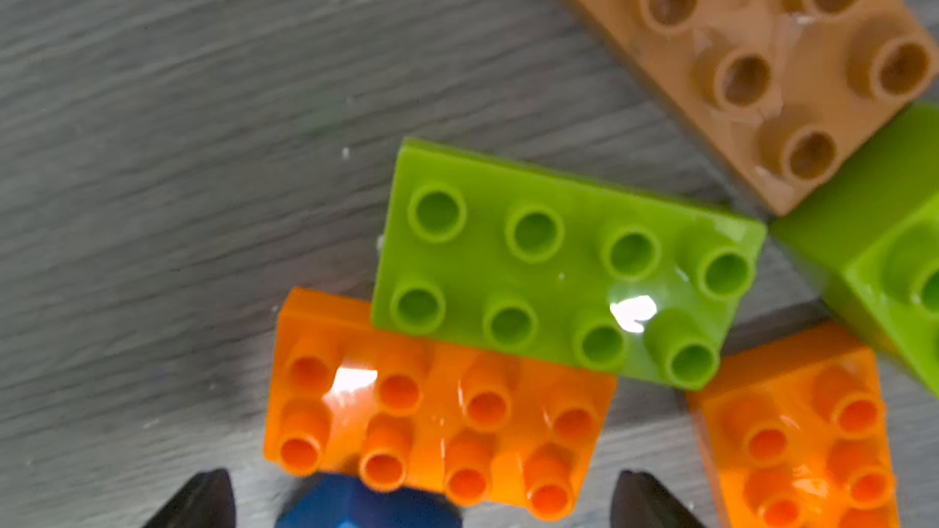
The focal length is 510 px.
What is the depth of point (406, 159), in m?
0.081
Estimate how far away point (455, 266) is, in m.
0.084
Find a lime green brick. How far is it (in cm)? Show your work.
Position in the image: (552, 267)
Edge pixels: (386, 231), (735, 310)
Span in the image = √((735 − 386)² + (310 − 231)²) = 358 px
Real span ≈ 5.9 cm
Distance from the camera = focal length × real span / span in the image = 510 × 5.9 / 358 = 8.4 cm
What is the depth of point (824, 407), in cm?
9.1
